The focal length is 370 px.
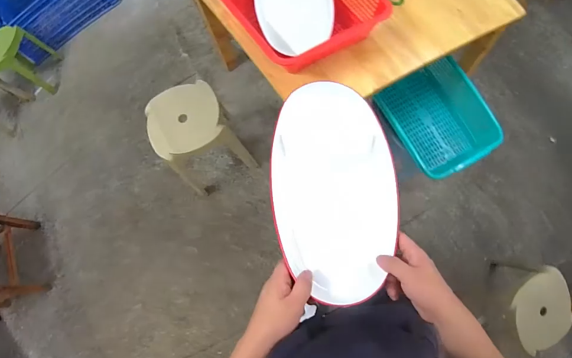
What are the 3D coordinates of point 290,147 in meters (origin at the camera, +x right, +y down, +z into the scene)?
(0.006, -0.048, 0.550)

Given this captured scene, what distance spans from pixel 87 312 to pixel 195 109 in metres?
1.049

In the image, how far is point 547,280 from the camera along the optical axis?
92.3 cm

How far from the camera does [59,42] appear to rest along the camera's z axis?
1838 millimetres

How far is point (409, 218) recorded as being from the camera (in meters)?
1.507

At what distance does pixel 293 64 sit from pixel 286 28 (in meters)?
0.108

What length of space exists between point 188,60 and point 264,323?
61.73 inches

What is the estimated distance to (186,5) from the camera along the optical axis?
71.95 inches

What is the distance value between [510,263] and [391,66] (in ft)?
3.786

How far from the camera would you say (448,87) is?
1057 mm

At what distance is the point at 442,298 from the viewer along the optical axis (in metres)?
0.426

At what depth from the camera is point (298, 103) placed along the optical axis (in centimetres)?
56.4

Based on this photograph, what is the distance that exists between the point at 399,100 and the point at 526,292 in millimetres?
716

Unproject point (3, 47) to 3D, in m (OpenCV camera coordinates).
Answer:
(-1.336, -0.720, 1.309)

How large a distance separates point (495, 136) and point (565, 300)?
596mm

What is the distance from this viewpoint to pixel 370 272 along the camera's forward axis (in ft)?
1.593

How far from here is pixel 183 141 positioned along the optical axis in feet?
3.706

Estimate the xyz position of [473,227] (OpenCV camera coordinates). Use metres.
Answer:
(0.818, 0.180, 1.428)
